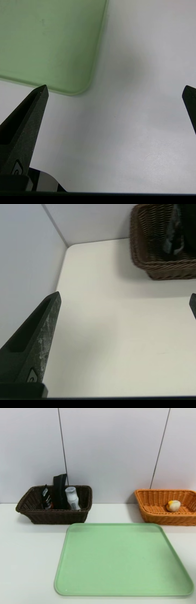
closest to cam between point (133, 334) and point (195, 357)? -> point (195, 357)
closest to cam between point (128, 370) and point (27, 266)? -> point (128, 370)
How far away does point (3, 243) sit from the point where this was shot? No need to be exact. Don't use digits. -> thirty-five centimetres
